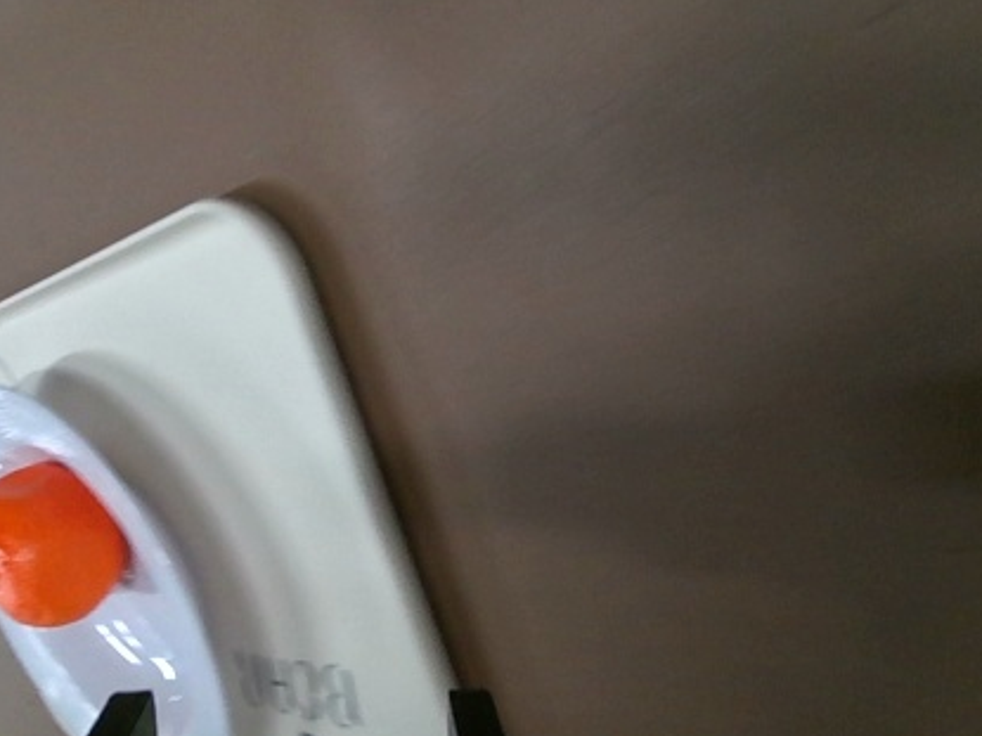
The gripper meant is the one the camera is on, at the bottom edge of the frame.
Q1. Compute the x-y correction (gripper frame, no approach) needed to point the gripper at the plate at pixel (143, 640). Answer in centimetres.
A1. 9.9 centimetres left and 10.2 centimetres down.

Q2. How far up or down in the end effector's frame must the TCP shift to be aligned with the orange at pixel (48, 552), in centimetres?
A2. 3.7 centimetres down.

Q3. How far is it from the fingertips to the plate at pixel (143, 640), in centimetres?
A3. Approx. 33.3 centimetres.

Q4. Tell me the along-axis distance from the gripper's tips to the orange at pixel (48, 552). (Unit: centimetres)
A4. Approx. 23.9 centimetres.

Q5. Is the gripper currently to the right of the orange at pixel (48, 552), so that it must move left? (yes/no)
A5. Yes.

